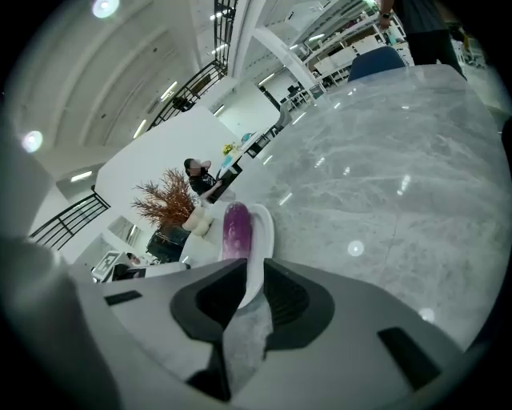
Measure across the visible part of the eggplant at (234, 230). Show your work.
Real size ≈ 4.6 cm
Edges: (223, 230), (252, 230)
Apparent size = 252 - 223 = 29 px
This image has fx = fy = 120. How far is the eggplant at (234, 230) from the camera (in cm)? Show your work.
Distance from the camera = focal length · real size / apparent size = 120 · 4.6 / 29 = 19.0 cm
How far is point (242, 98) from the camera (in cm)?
449.6
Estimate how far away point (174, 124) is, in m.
2.283
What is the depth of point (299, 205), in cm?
17.3
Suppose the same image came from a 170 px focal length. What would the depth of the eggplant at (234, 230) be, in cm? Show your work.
Distance from the camera = focal length · real size / apparent size = 170 · 4.6 / 29 = 27.0 cm
